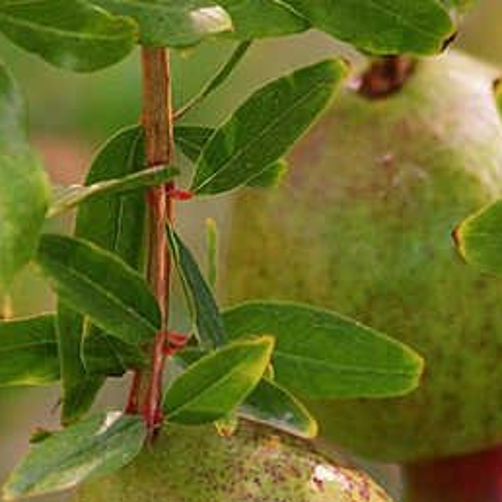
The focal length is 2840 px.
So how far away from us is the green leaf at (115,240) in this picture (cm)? 49 cm
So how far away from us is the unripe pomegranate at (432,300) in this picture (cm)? 56 cm
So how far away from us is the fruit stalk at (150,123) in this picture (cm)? 48 cm
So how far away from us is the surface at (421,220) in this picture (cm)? 57 cm
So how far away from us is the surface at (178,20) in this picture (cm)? 45 cm
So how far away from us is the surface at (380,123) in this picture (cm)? 59 cm
